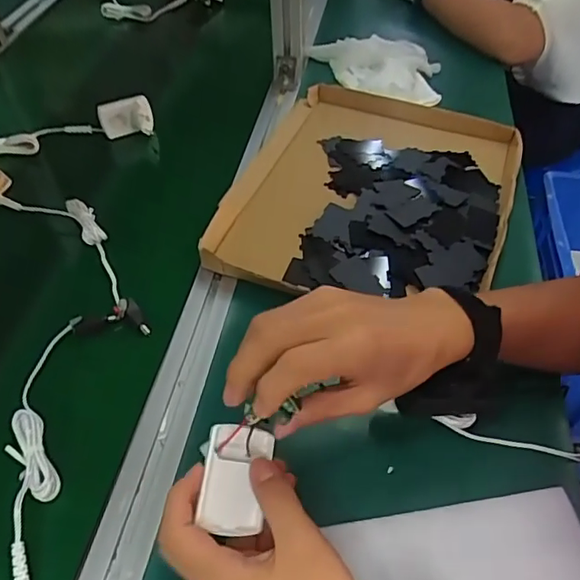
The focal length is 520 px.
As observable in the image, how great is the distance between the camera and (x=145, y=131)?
67.7 cm

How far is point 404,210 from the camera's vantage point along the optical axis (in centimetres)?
54.4

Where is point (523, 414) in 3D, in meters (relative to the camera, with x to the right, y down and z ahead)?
(0.180, 0.095, 0.378)

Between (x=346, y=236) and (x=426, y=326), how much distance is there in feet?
0.77

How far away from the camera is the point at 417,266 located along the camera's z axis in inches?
19.62

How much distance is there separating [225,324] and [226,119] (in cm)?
94.1

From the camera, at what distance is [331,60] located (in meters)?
0.79

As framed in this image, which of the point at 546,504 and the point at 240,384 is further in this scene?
the point at 546,504

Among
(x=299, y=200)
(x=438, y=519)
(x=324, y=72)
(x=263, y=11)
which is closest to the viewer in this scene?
(x=438, y=519)

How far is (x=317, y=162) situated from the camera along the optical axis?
646 mm

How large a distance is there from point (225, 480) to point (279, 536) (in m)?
0.05

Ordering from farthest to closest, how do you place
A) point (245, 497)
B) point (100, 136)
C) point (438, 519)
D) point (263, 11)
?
1. point (263, 11)
2. point (100, 136)
3. point (438, 519)
4. point (245, 497)

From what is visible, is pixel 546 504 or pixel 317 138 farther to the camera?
pixel 317 138

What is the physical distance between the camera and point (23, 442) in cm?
38.9

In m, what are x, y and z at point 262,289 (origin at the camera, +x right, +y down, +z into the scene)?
(-0.025, 0.001, 0.502)

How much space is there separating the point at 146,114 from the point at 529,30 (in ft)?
1.98

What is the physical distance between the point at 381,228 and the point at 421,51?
0.40 meters

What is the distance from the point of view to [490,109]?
34.97 inches

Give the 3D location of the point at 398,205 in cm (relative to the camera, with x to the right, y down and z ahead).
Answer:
(11.5, -8.7, 54.8)

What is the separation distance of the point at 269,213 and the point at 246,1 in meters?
0.68

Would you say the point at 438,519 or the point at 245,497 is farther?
the point at 438,519

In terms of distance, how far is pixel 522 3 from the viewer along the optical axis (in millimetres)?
800

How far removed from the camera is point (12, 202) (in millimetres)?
591
